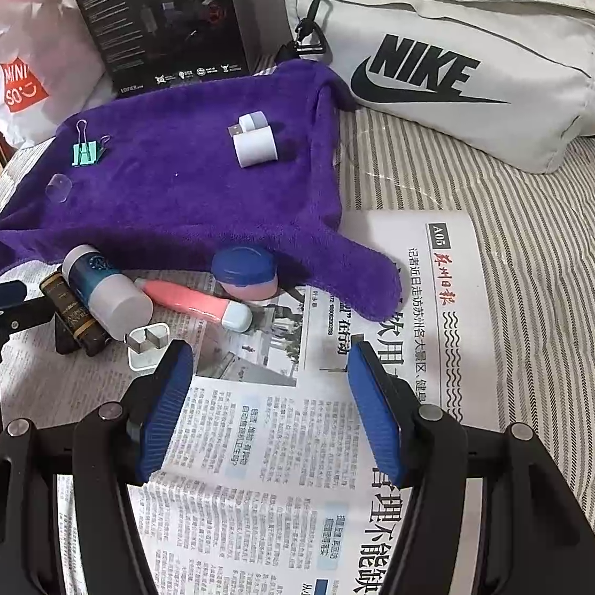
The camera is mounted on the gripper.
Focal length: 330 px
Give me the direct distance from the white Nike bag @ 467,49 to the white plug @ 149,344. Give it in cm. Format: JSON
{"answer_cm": 30.2}

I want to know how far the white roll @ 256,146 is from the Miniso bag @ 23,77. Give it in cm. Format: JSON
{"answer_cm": 35.6}

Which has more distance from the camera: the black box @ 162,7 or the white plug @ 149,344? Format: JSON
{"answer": "black box"}

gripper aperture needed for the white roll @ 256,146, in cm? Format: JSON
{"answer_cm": 3.1}

